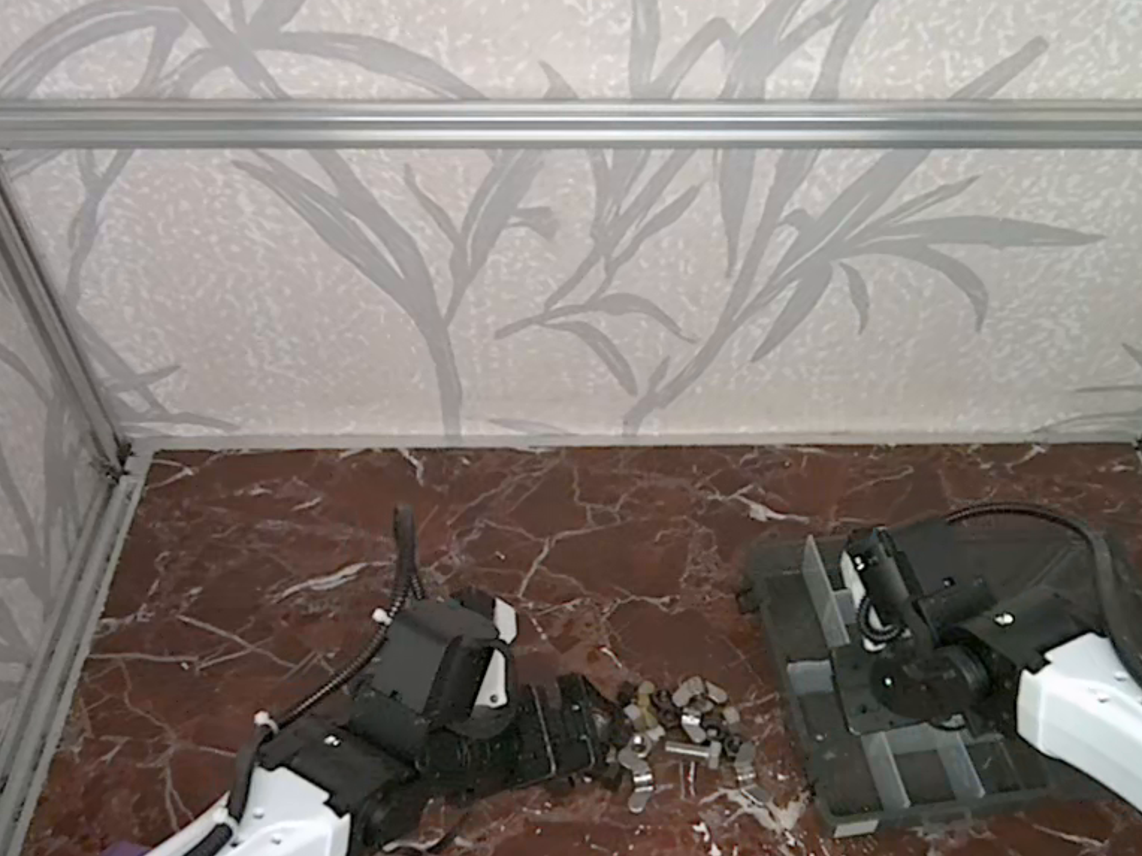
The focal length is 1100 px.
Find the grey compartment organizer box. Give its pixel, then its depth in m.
(870, 762), 0.984 m
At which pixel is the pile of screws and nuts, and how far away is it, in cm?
(691, 725), 100.1 cm
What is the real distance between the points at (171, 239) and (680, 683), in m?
0.656
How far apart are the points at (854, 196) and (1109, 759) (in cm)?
66.3
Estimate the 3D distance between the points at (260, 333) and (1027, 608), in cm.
84.9
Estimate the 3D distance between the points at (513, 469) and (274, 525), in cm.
26.4
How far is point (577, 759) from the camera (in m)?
0.748
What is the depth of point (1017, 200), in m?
1.058
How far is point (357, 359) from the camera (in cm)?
120.0
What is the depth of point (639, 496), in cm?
119.8
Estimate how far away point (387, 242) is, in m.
1.090
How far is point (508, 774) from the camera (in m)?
0.750
